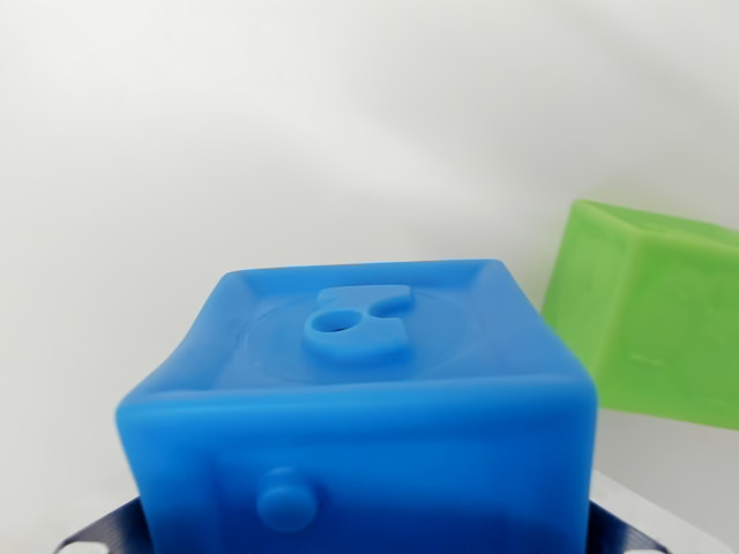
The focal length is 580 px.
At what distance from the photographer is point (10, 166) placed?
20.2 cm

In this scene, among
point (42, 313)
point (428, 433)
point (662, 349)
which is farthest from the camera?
point (42, 313)

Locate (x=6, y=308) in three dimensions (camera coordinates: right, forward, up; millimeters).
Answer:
(-137, 217, -11)

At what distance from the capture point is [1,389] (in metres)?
0.226

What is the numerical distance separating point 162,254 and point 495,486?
0.556 ft

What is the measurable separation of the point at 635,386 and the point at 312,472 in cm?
12.9

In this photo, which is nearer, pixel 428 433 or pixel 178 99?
pixel 428 433

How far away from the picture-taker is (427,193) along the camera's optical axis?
0.206 meters

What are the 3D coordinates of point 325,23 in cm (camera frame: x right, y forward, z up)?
(-1.8, 19.1, 8.3)

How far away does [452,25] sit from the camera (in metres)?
0.192

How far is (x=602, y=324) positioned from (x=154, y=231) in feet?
0.502

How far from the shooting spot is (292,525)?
7.3 cm

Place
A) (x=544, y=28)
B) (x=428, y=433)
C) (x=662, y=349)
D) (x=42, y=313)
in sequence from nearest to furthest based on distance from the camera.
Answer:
(x=428, y=433) → (x=662, y=349) → (x=544, y=28) → (x=42, y=313)

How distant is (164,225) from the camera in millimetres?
209

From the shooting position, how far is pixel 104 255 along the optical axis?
21.1cm

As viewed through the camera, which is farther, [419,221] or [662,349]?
[419,221]

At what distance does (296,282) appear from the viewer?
107mm

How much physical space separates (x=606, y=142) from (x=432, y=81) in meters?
0.064

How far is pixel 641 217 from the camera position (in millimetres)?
190

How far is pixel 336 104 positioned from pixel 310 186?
1.15 inches

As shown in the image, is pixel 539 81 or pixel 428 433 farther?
pixel 539 81

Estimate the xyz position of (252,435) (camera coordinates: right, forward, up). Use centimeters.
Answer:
(-1.5, 7.0, -1.9)

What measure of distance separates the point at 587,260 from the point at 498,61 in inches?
2.82
